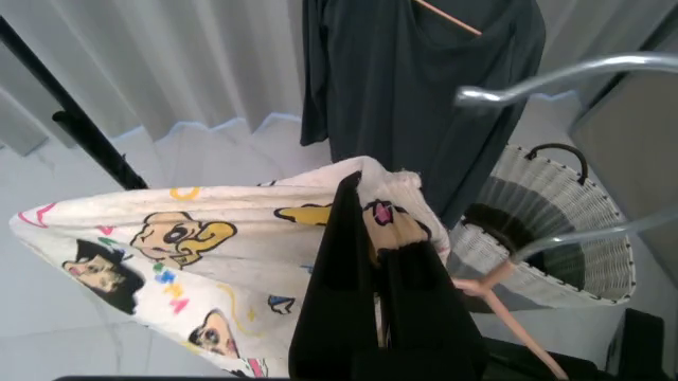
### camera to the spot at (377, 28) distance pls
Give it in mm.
roughly 560 millimetres

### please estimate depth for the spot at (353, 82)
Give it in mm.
roughly 701 millimetres

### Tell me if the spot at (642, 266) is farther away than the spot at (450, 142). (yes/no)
yes

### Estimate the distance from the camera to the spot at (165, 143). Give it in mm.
roughly 1485 millimetres

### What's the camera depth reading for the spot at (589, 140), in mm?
roughly 1480 millimetres

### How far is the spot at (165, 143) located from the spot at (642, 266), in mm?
roughly 1919 millimetres

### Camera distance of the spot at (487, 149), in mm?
roughly 545 millimetres

